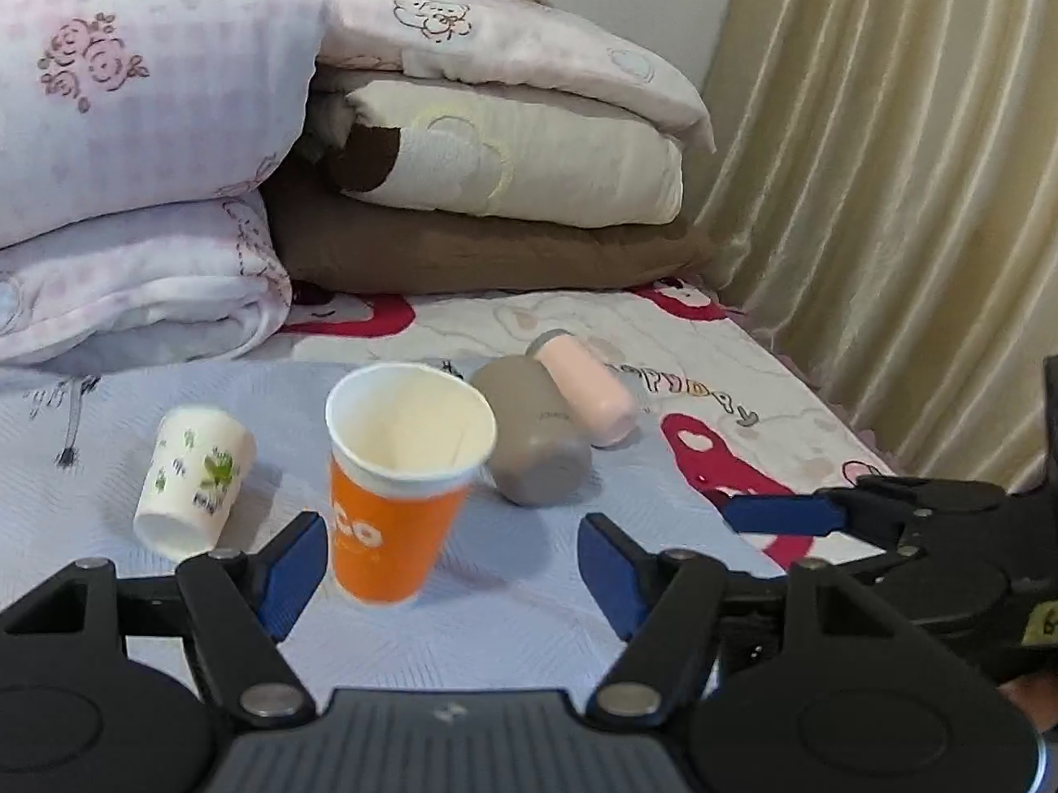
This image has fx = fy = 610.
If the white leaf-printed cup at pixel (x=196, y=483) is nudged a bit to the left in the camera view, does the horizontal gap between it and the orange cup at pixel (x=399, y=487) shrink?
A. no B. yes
A
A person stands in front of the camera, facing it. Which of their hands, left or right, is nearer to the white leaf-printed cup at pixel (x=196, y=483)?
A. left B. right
B
